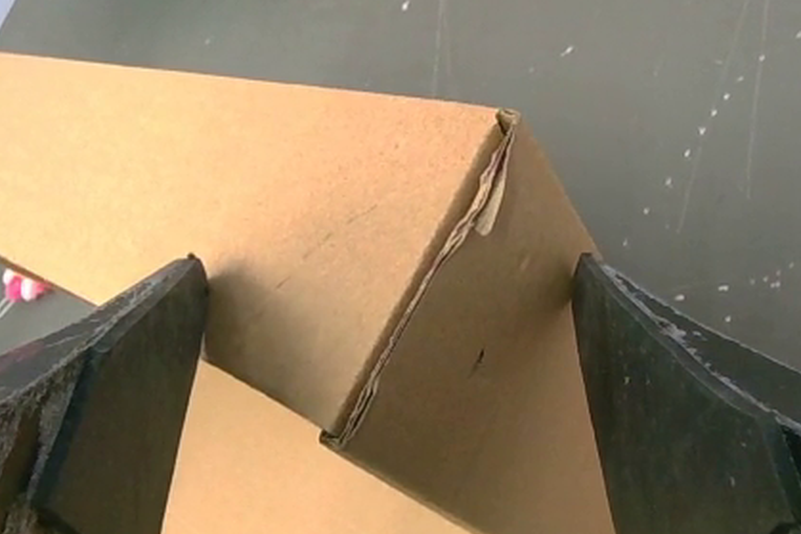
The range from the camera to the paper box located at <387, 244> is 125 mm.
